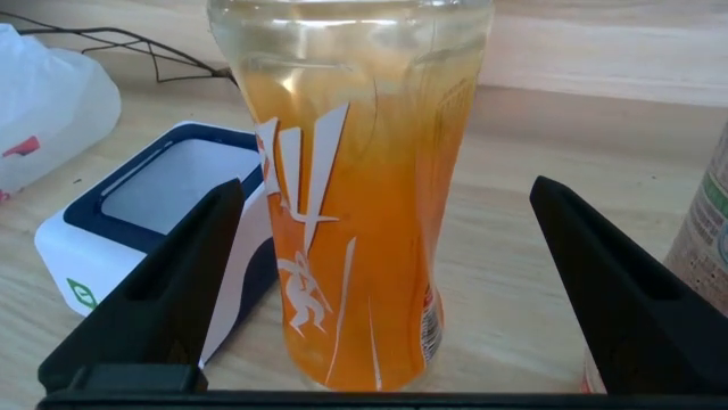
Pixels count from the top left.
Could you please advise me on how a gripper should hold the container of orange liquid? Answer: Gently, around its sides
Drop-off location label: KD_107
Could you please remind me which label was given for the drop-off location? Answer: The drop-off location label is KD_107.
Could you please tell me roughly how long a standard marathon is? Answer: A standard marathon is about 42.2 kilometres long.
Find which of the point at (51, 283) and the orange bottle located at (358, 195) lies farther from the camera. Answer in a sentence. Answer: It's the point at (51, 283).
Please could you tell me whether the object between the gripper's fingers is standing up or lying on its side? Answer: Standing up
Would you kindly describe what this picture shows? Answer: A gripper's two black fingers are open around a clear container of orange liquid on a pale wooden surface, with a white and dark blue device, a white plastic bag and part of another cylindrical item nearby.
